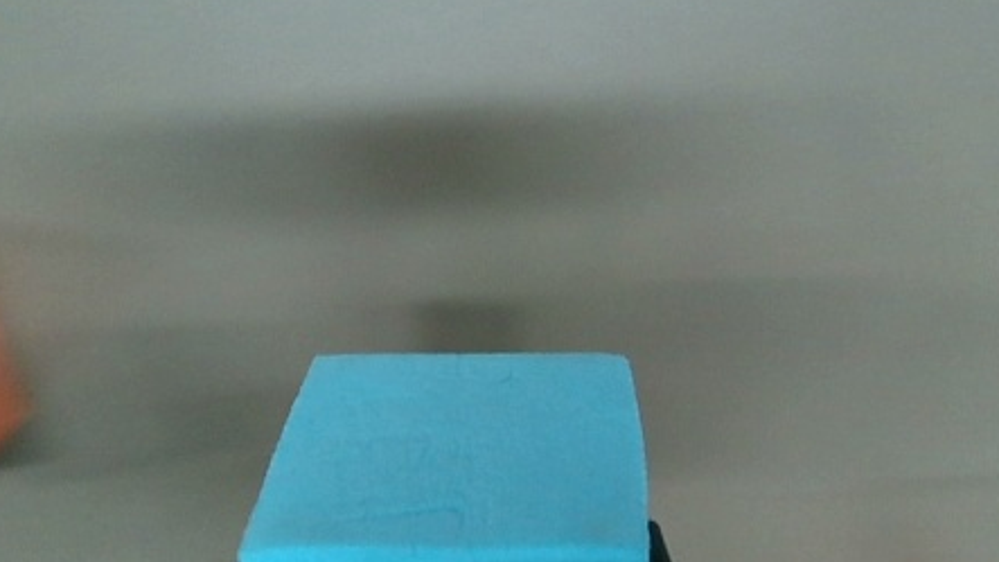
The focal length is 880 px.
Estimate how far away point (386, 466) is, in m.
0.139
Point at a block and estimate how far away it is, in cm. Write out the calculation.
Position in the image: (447, 549)
Opposite edges: (240, 559), (646, 559)
Span in pixels = 646 - 240 = 406 px
Physical span ≈ 5.7 cm
Depth = focal length * physical span / span in pixels = 880 * 5.7 / 406 = 12.4 cm
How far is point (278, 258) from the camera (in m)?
0.242
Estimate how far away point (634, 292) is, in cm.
25.3
